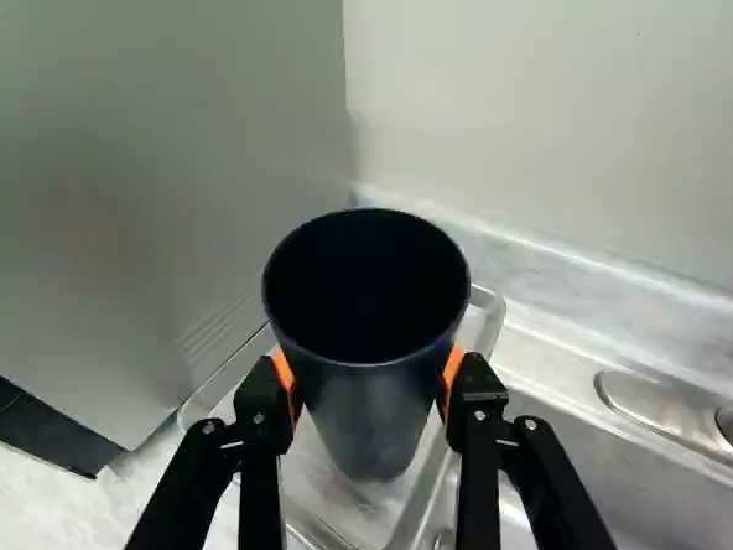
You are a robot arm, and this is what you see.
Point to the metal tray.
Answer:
column 336, row 504
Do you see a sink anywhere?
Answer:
yep
